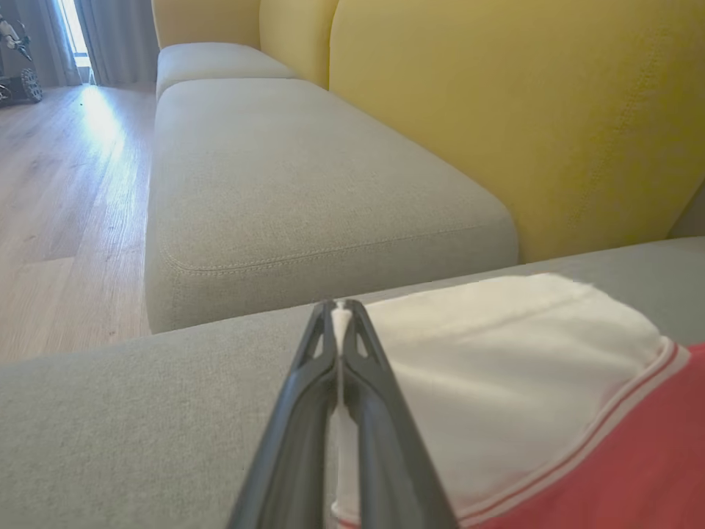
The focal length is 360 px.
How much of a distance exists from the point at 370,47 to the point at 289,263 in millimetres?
839

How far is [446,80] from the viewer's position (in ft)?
2.457

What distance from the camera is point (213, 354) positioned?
26.8 cm

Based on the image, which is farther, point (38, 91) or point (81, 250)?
point (38, 91)

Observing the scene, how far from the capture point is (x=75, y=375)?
0.247m

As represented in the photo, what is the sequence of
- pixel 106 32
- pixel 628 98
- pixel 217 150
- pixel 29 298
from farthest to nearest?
pixel 106 32
pixel 29 298
pixel 217 150
pixel 628 98

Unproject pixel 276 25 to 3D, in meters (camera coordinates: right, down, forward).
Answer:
(-0.393, -1.235, 1.863)

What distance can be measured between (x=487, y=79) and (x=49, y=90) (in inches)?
129.38

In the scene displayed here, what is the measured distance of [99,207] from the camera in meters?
1.186

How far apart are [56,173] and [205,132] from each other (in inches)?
44.00

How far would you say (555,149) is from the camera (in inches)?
21.90

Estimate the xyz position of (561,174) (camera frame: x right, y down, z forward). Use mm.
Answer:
(316, -136, 556)

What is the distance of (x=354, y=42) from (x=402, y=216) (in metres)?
0.832

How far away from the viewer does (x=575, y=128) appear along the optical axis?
525 mm

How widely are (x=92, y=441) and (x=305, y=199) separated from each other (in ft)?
1.229

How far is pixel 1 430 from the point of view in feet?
0.665

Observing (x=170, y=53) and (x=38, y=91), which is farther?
(x=38, y=91)

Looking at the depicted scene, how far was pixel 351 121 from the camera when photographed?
85.4 cm

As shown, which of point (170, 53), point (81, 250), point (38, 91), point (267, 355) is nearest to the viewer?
point (267, 355)

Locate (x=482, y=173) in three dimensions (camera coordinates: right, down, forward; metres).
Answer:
(0.245, -0.172, 0.694)

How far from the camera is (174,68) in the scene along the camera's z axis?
1461mm

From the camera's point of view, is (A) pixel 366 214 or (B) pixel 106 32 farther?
(B) pixel 106 32

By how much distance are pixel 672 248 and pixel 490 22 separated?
46.8 cm
